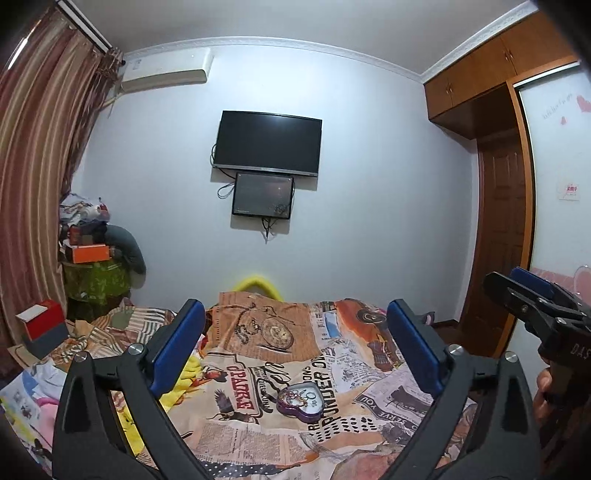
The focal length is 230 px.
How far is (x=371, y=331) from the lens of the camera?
81.6 cm

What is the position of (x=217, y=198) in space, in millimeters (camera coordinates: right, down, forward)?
(-557, -277, 1525)

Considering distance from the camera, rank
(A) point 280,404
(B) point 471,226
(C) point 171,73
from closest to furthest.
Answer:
(A) point 280,404 → (C) point 171,73 → (B) point 471,226

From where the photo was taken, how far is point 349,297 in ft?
5.672

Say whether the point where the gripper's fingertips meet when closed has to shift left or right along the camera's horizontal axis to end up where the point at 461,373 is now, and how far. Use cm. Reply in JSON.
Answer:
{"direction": "right", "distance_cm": 5.6}

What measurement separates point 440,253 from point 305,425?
2.003m

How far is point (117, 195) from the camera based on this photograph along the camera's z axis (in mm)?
1395

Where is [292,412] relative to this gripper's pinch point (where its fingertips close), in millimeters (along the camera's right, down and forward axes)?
(-7, 321, 233)

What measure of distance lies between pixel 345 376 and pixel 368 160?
5.116ft

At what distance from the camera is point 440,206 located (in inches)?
69.77

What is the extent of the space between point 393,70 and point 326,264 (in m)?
1.938

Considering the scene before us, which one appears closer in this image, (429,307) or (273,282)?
(273,282)

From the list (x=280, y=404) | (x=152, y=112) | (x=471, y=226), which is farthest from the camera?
(x=471, y=226)

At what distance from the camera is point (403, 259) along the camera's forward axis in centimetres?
176.1

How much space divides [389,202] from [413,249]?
1.514 ft

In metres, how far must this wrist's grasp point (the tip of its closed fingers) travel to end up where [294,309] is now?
0.887

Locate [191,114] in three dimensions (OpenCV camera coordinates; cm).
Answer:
(-80.7, -95.1, 143.1)

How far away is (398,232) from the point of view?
1730 mm

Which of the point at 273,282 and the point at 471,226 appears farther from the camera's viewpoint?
the point at 471,226

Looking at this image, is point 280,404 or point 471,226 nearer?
point 280,404

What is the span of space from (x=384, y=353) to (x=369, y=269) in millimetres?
1103

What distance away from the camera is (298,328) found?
84.8 cm

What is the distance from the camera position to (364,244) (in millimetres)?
1698

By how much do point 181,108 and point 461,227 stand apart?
2.747 meters

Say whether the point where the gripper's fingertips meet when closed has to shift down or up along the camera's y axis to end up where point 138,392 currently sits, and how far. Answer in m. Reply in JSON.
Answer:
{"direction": "down", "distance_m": 0.018}

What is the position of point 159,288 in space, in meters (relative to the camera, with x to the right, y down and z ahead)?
(-1.068, 0.393, 1.513)

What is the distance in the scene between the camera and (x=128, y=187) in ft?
4.616
